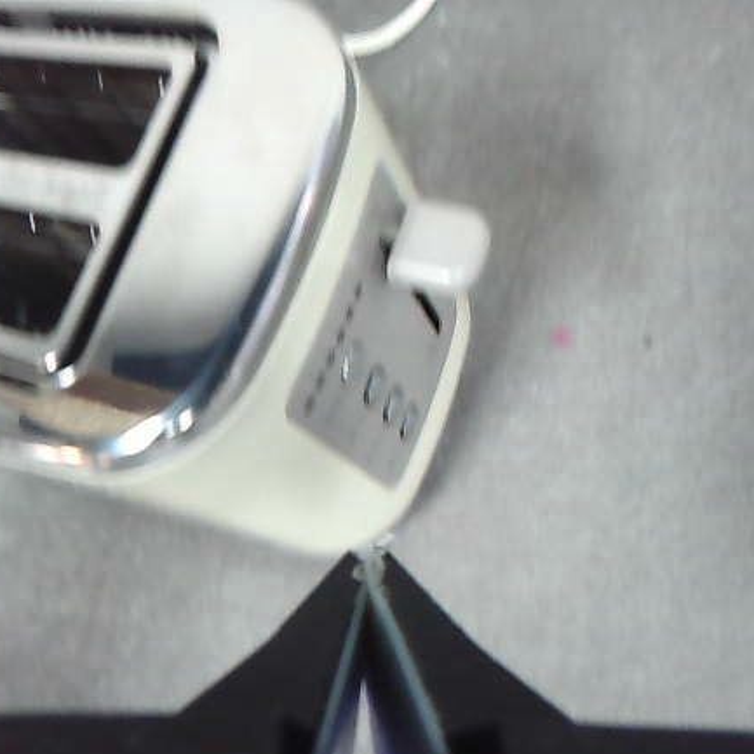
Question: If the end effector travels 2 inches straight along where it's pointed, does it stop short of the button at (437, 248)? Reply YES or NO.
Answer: YES.

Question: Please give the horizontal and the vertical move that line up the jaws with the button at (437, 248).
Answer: 0.7 inches right / 1.3 inches up.

